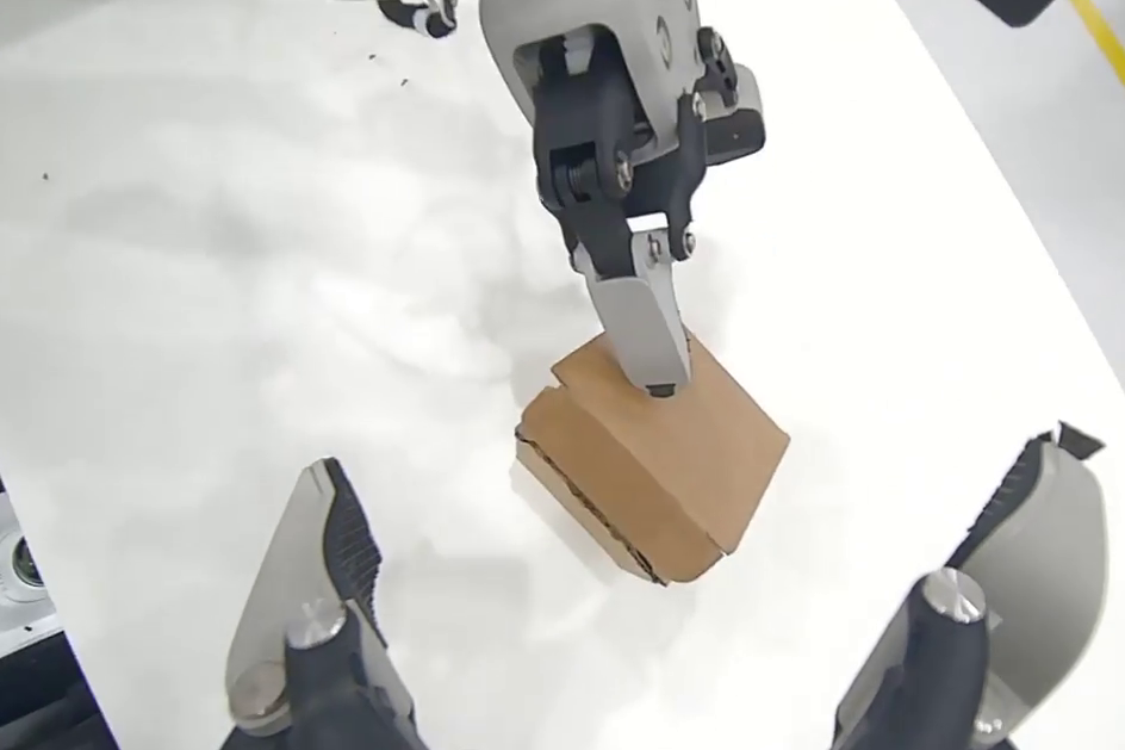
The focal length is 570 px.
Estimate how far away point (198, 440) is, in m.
0.268
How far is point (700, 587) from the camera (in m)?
0.300
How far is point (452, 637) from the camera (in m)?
0.275
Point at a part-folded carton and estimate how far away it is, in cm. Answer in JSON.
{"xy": [654, 469], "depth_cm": 17.8}
